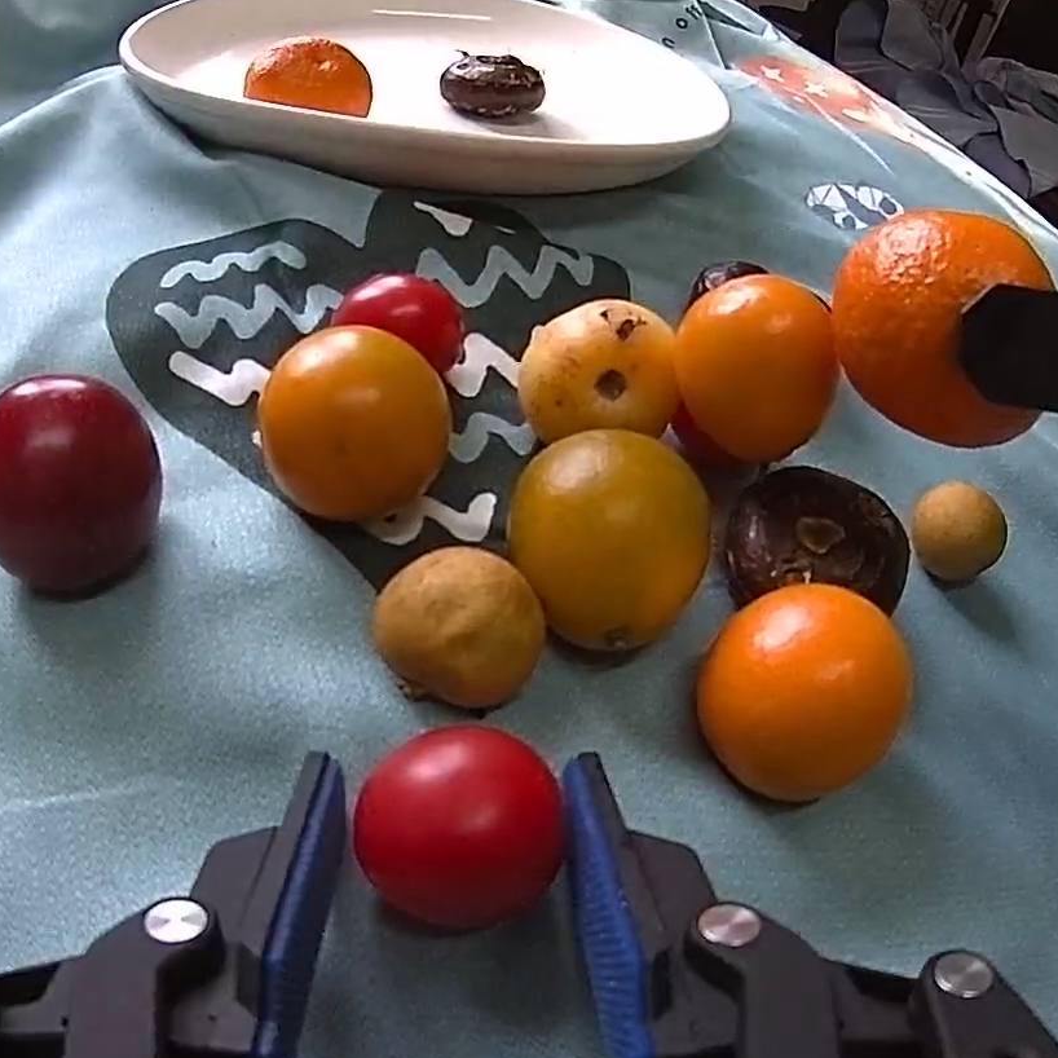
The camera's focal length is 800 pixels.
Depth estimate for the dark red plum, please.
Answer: Approximately 124 mm
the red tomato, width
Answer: Approximately 30 mm
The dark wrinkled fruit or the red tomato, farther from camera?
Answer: The dark wrinkled fruit
